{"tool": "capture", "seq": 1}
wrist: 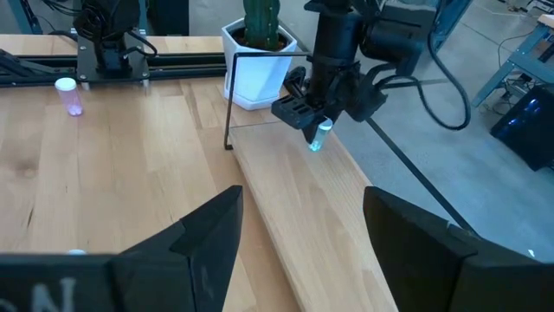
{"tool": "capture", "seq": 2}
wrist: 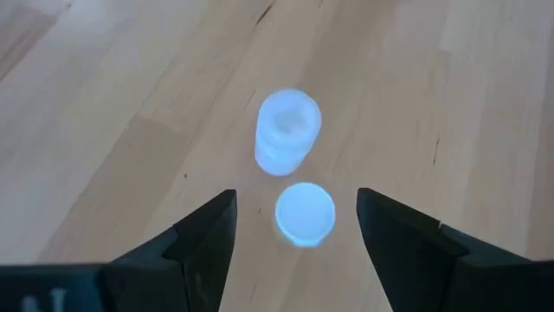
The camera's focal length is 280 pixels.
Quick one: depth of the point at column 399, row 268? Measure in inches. around 3.2 inches
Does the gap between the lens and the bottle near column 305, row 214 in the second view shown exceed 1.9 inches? yes
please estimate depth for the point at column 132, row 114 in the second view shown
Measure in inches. around 7.7 inches
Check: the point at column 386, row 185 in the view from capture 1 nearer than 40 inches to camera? no
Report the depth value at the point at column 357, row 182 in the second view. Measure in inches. around 7.6 inches
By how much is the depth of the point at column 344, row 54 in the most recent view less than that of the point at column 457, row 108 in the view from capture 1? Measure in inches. 95.6 inches
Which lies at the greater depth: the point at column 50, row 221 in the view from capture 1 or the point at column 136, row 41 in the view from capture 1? the point at column 136, row 41 in the view from capture 1
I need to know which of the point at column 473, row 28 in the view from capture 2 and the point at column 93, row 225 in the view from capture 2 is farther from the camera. the point at column 473, row 28 in the view from capture 2
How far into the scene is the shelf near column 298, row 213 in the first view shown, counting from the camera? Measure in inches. around 15.6 inches
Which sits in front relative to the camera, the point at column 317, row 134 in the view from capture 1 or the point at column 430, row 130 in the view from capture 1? the point at column 317, row 134 in the view from capture 1
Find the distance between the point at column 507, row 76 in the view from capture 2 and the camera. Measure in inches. around 9.2 inches
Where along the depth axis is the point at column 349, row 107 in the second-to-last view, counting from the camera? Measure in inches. around 15.6 inches
